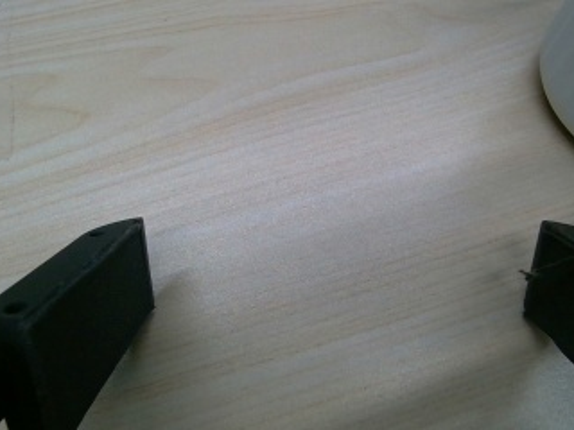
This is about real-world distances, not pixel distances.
what is distance between the spot at pixel 269,103 and the spot at pixel 490,398 Answer: 0.105 m.
Work out whether the spot at pixel 339,40 or the spot at pixel 560,215 is the more distant one. Answer: The spot at pixel 339,40.
What is the depth value of the spot at pixel 269,103? Answer: 0.129 m.
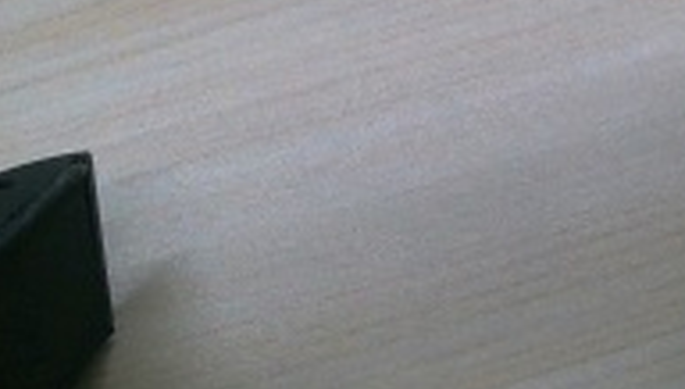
what is distance between the spot at pixel 119,112 and the spot at pixel 30,255 Answer: 0.045 m.
Work out whether the spot at pixel 119,112 or the spot at pixel 83,169 is the more distant one. Answer: The spot at pixel 119,112.
What is the depth value of the spot at pixel 565,144? Answer: 0.109 m.
